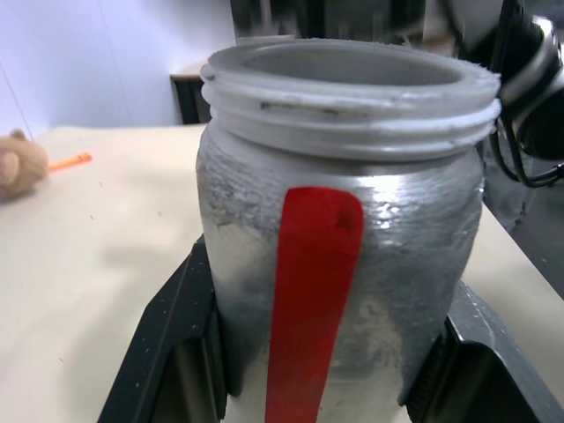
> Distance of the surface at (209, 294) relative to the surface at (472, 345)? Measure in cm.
4.7
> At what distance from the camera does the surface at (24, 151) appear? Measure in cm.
43.7
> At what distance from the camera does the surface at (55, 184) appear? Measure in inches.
19.4
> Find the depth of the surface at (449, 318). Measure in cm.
6.2
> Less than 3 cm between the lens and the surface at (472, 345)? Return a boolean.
False
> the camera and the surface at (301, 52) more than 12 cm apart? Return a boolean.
False
